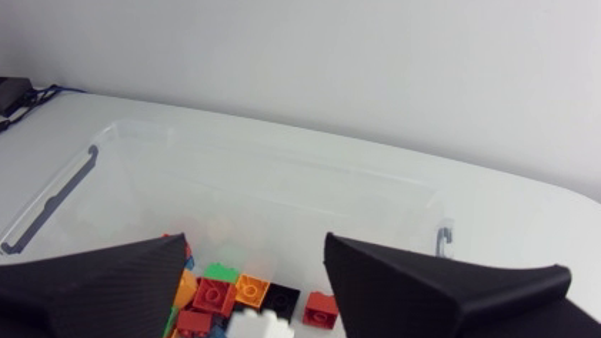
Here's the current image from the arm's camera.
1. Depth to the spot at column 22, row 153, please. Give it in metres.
Estimated at 0.476 m.
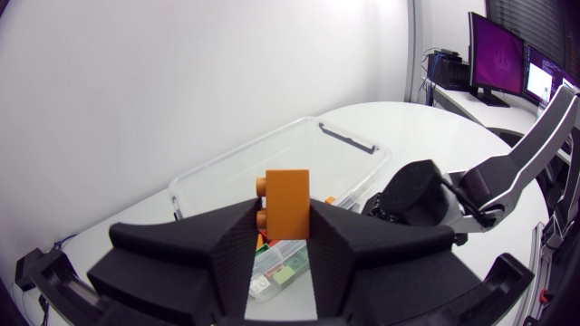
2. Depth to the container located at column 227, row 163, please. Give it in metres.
Estimated at 0.310 m.
